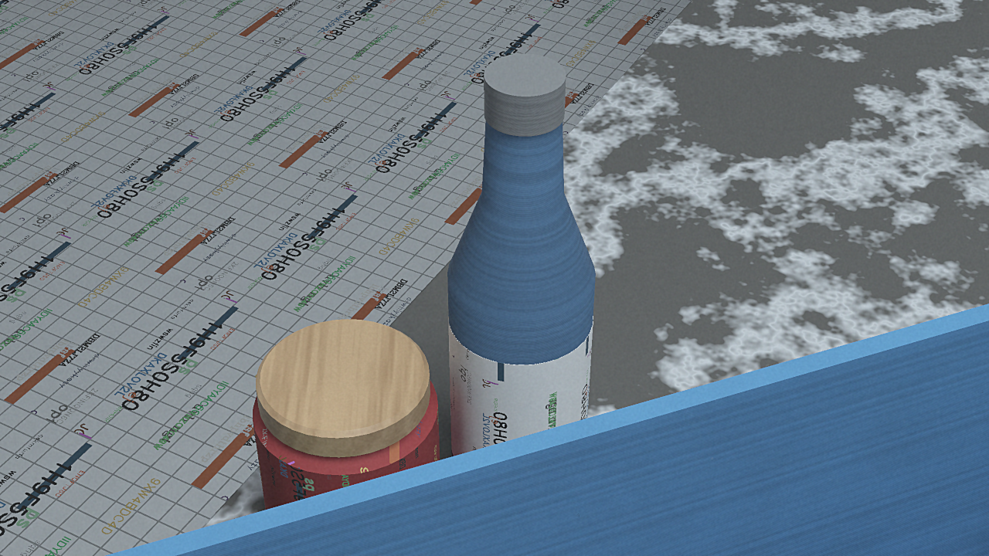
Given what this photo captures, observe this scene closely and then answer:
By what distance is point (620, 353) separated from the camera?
29.85 inches

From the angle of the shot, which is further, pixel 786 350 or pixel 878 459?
pixel 786 350

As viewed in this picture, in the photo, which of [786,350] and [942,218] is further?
[942,218]

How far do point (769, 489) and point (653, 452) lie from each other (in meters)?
0.05

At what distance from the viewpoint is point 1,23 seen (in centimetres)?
268.7

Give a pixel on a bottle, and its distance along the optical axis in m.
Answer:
(520, 272), 0.560 m

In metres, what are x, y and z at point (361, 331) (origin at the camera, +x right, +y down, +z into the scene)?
(-0.057, 0.023, 0.627)

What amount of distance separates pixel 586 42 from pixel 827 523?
87.42 inches

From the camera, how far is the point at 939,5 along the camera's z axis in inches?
41.26

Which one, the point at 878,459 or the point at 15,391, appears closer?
the point at 878,459

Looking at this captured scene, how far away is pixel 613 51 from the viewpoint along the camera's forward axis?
261.3 centimetres

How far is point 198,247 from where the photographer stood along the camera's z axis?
7.109 feet

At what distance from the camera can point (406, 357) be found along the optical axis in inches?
24.18

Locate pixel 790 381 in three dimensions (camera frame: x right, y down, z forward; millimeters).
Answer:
(86, 30, 423)

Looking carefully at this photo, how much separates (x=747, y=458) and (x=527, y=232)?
5.95 inches

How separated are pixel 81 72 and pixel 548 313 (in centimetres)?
215.3

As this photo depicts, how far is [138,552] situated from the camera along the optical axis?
0.37 meters

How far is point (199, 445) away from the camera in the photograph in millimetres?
1849
